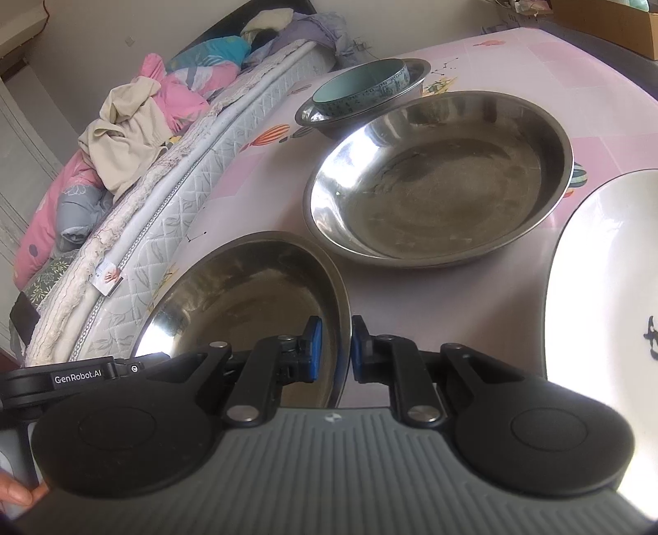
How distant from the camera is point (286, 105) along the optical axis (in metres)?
0.562

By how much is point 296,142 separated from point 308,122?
0.104 meters

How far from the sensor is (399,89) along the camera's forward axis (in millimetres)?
278

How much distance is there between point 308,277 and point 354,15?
6.290 ft

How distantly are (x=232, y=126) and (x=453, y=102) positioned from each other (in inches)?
30.71

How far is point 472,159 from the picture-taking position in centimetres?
22.3

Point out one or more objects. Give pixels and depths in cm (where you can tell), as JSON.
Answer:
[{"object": "white plate", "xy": [609, 288]}, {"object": "small steel bowl", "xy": [415, 68], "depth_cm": 29.1}, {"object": "teal bowl", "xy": [362, 89]}]

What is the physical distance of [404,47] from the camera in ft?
5.036

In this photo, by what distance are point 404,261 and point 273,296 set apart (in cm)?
8.8

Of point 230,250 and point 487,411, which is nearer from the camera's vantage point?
point 487,411

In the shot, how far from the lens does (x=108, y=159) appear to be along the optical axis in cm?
78.2

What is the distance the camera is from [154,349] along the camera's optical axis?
0.190 meters

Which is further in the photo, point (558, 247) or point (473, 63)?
point (473, 63)

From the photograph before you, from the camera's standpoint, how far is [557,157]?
151 mm

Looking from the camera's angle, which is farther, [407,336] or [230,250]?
[230,250]

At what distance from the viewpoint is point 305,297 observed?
18.2cm

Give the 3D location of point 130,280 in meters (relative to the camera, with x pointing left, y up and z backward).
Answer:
(0.422, -0.059, -0.545)

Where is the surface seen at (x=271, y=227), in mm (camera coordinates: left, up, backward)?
(59, 24, -296)
